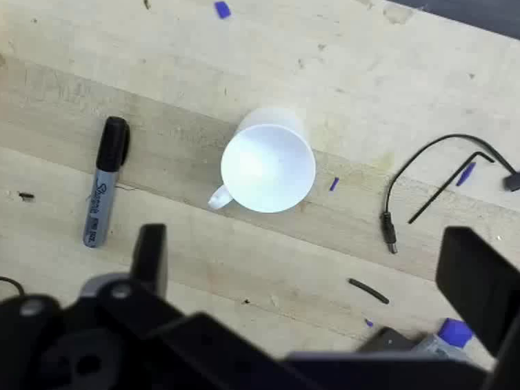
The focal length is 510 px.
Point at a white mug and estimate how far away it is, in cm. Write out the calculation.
Position in the image: (270, 169)
Edges: (224, 151), (314, 178)
Apparent span = sqrt((314 - 224)^2 + (178 - 151)^2) = 94 px
Real span ≈ 7.3 cm
Depth = focal length * real span / apparent span = 510 * 7.3 / 94 = 39.6 cm
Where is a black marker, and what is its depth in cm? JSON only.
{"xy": [116, 131], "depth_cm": 46.3}
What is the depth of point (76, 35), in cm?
45.5
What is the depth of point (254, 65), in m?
0.44
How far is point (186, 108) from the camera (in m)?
0.47
